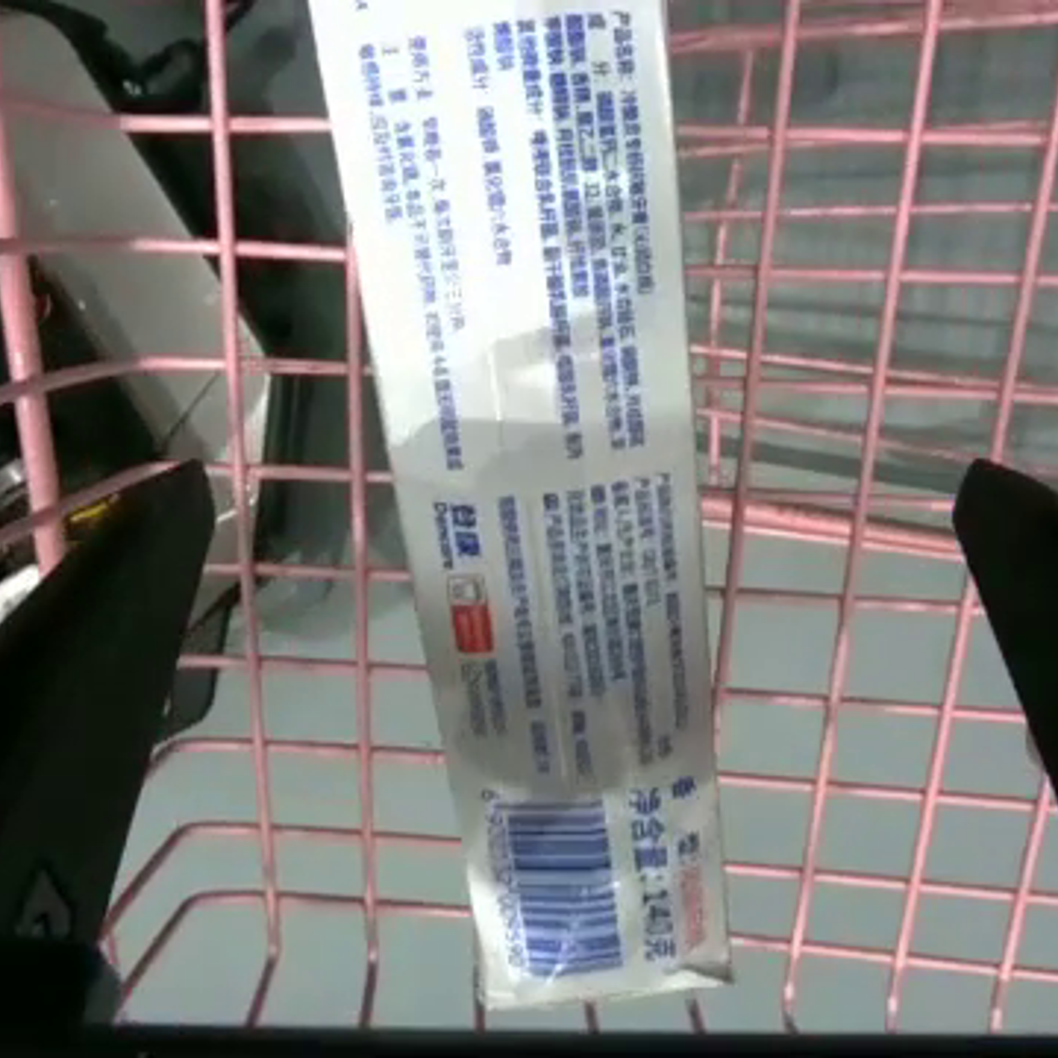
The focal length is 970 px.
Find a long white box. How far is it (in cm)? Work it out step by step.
Location: (524, 442)
Opposite edges: (402, 506), (695, 484)
Apparent size = sqrt((695 - 402)^2 + (506 - 484)^2) = 294 px
Real size ≈ 3.9 cm
Distance from the camera = focal length * real size / apparent size = 970 * 3.9 / 294 = 12.9 cm
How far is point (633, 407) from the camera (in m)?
0.124
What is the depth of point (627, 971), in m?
0.152
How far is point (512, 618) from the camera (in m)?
0.131
